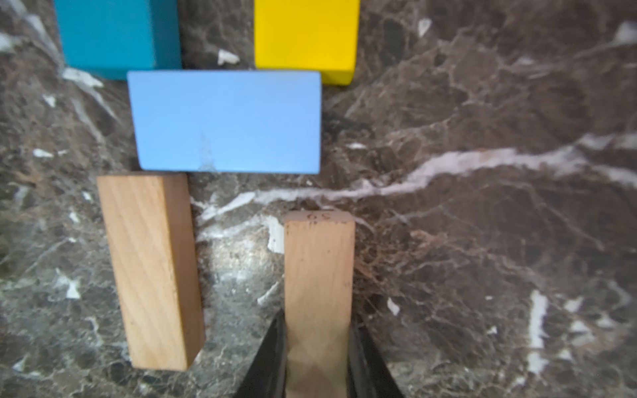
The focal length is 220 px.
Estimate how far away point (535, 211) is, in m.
0.086
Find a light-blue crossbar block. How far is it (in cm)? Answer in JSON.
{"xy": [227, 120], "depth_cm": 7.1}
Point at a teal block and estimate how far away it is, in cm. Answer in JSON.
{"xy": [117, 34], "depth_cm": 6.9}
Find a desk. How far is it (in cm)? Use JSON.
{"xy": [482, 241], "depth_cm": 8.9}
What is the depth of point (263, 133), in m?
0.071
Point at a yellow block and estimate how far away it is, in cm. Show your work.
Position in the image: (306, 34)
Endpoints: (254, 42), (357, 42)
Apparent size = 357 - 254 = 103 px
Actual size ≈ 3.0 cm
Depth = focal length * actual size / apparent size = 220 * 3.0 / 103 = 6.4 cm
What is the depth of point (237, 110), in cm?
7.0
